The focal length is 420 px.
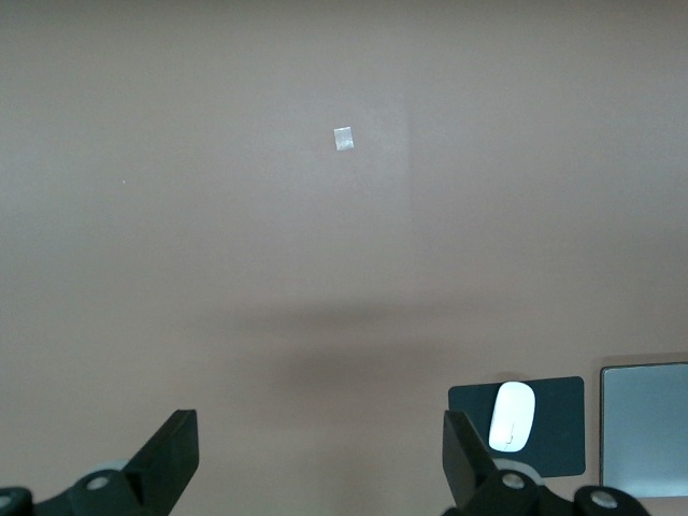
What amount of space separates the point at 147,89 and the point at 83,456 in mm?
582

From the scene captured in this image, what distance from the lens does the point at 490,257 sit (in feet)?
1.997

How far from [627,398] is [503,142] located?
0.430m

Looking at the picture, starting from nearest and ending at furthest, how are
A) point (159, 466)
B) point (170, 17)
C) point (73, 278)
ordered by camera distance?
point (159, 466) < point (170, 17) < point (73, 278)

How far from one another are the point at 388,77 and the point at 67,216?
0.512 meters

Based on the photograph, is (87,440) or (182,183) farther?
(87,440)

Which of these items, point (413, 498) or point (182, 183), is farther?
point (413, 498)

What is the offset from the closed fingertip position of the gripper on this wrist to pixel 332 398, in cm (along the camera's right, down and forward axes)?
(-1.2, 14.7, 47.9)

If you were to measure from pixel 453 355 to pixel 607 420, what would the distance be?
0.854 ft

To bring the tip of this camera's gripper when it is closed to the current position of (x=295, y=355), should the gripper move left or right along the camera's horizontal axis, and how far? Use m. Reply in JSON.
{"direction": "left", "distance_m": 0.069}

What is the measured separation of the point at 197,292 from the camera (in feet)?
2.053

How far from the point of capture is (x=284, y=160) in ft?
1.962

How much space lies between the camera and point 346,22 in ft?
1.861

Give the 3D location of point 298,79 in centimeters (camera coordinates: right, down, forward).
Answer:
(-6.9, -25.7, 58.0)

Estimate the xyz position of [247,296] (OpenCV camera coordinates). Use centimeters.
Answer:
(-14.9, 5.0, 62.4)

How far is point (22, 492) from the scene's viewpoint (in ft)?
0.322

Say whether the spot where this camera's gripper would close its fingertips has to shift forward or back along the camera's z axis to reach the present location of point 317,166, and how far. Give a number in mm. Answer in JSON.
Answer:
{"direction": "forward", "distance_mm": 433}

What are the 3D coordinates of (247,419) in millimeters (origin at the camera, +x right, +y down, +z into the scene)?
(-156, 247, 651)

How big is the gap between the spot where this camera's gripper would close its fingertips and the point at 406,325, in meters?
0.472

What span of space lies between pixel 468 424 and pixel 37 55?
29.03 inches

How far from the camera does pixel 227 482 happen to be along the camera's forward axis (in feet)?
2.190

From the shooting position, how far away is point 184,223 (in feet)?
2.013

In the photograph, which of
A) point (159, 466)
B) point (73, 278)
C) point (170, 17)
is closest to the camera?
point (159, 466)

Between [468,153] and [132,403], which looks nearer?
[468,153]

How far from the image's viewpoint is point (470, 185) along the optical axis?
0.595m

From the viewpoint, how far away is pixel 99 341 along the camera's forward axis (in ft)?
2.100

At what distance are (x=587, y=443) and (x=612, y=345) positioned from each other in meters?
0.160
